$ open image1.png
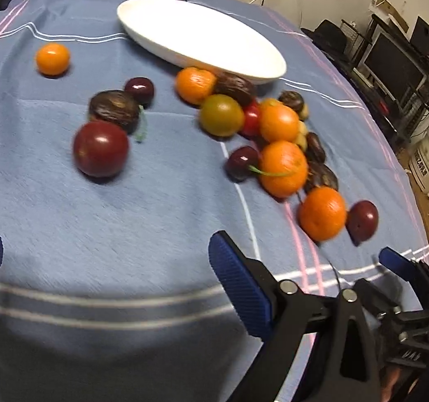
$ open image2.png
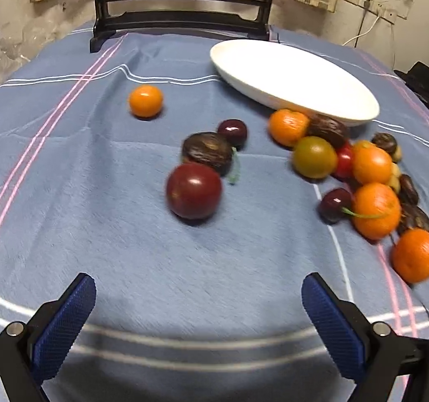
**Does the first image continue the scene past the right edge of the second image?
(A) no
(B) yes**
B

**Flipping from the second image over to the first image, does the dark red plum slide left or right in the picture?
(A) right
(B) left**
B

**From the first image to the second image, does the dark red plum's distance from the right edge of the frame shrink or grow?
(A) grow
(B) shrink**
B

